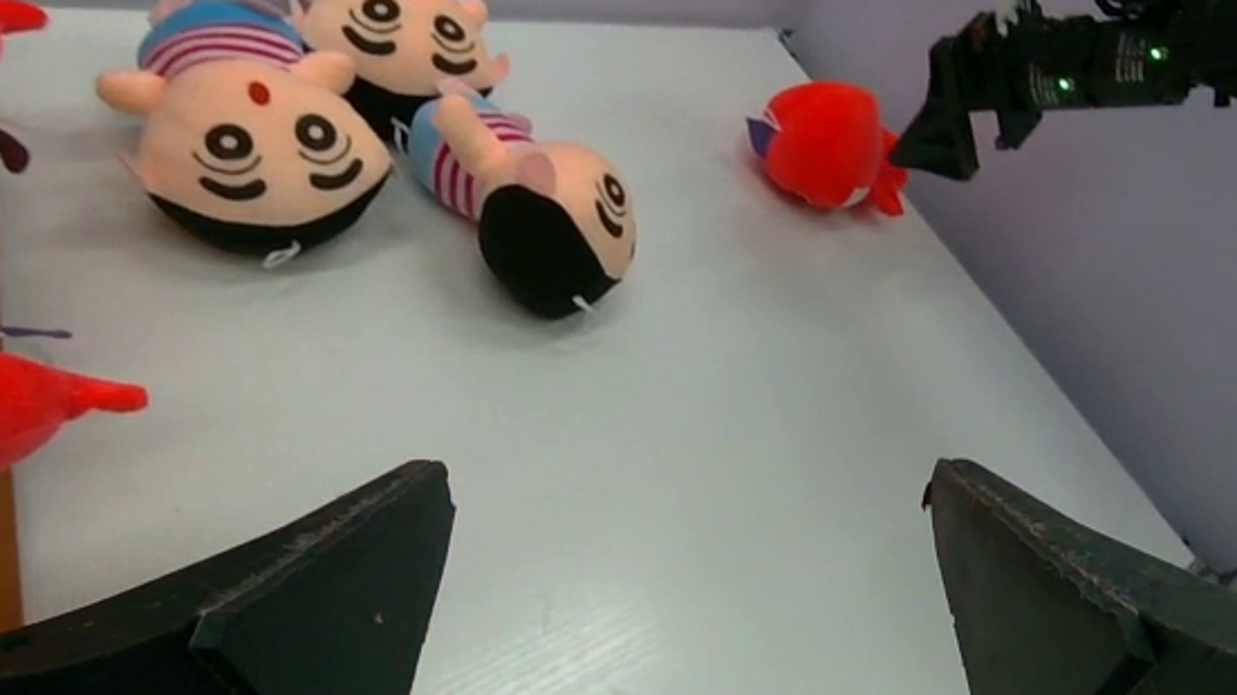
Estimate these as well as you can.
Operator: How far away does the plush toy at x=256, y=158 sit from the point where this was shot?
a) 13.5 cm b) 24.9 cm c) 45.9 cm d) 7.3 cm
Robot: c
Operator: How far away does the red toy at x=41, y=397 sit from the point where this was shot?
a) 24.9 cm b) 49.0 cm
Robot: a
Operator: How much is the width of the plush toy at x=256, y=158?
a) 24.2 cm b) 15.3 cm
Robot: b
